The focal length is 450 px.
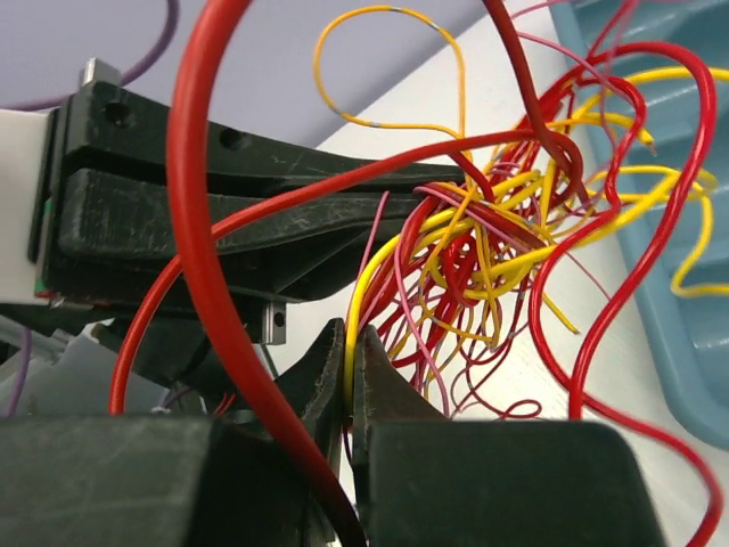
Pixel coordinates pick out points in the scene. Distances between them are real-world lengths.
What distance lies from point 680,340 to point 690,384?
0.081 feet

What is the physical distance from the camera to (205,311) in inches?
2.37

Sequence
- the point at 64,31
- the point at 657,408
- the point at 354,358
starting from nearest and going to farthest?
the point at 354,358, the point at 657,408, the point at 64,31

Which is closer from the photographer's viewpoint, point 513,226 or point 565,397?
point 513,226

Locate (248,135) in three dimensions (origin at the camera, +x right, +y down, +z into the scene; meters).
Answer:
(-0.038, -0.045, 0.143)

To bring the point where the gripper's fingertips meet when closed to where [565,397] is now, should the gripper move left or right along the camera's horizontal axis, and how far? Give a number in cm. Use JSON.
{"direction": "right", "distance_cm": 15.3}

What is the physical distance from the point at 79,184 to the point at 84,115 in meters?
0.019

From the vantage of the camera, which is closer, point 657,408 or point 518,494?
point 518,494

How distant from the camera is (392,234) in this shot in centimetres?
16.4

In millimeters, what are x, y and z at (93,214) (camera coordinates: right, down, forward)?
(-72, -16, 117)

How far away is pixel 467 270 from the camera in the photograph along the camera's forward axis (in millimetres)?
156

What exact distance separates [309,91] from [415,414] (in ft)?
2.125

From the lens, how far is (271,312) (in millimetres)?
183

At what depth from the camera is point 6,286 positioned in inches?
4.80

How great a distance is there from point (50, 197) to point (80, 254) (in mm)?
24

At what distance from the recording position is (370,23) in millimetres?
626

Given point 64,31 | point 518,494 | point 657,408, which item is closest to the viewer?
point 518,494

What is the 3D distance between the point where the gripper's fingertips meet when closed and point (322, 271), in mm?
46

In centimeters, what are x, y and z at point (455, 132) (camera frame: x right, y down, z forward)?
(9.5, -15.5, 48.5)

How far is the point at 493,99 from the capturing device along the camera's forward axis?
54.4cm

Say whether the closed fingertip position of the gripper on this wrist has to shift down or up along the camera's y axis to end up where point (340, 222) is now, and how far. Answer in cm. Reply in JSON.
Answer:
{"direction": "up", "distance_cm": 3.7}

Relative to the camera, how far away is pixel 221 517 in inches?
1.29

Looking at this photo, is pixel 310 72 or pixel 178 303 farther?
pixel 310 72

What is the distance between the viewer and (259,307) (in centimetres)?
18.2

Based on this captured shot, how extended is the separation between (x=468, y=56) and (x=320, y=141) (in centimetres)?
24.8

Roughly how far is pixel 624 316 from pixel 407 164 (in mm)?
282

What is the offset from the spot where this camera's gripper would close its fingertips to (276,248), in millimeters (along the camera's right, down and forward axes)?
(-28, -29, 16)
